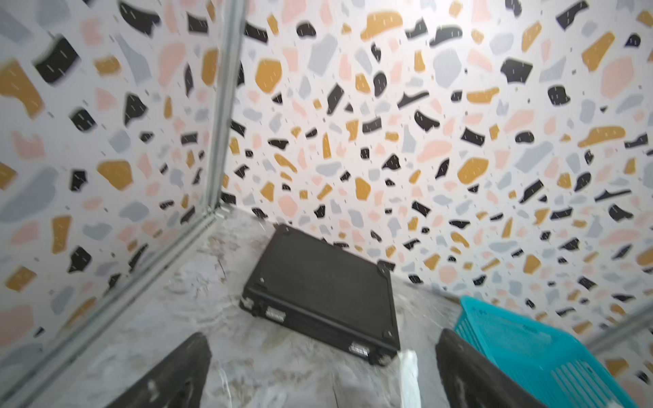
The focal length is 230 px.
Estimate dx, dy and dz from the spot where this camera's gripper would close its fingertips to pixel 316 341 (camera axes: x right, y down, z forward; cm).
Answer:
(-1.1, 16.2, 30.7)

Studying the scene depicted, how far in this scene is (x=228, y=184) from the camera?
602 mm

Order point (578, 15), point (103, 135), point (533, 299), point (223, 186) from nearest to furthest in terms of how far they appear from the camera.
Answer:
point (103, 135) → point (578, 15) → point (223, 186) → point (533, 299)

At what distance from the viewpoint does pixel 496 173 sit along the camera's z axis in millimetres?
506

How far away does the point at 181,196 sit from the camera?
501mm

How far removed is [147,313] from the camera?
34.9cm

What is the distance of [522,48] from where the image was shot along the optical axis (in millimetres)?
402

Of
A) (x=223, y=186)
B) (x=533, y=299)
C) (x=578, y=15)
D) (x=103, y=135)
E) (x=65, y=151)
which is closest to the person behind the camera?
(x=65, y=151)

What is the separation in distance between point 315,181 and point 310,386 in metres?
0.386

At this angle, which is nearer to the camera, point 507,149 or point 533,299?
point 507,149

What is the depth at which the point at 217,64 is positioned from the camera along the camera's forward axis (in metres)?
0.458

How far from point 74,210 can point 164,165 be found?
0.152 m

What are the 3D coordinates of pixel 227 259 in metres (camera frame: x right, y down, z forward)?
(-0.197, 0.091, 0.474)

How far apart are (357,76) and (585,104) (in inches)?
16.90

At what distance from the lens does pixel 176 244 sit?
479 millimetres

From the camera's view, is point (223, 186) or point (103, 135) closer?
point (103, 135)

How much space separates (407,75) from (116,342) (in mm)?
618

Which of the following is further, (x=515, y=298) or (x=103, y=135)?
(x=515, y=298)

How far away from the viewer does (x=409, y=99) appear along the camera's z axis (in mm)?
458

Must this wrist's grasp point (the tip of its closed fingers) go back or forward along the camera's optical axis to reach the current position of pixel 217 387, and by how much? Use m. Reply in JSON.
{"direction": "forward", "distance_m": 0.215}

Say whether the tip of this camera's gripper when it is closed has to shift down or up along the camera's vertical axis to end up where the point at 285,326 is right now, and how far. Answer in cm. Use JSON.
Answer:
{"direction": "down", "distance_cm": 13.6}

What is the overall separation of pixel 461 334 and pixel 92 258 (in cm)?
68.7

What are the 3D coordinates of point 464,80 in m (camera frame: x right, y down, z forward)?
(0.268, -0.234, 0.433)

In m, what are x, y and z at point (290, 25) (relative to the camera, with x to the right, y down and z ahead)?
(-0.060, -0.325, 0.425)

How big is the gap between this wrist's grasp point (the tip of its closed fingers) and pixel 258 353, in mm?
324

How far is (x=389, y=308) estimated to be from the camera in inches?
17.77

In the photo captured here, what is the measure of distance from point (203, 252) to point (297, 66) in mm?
398
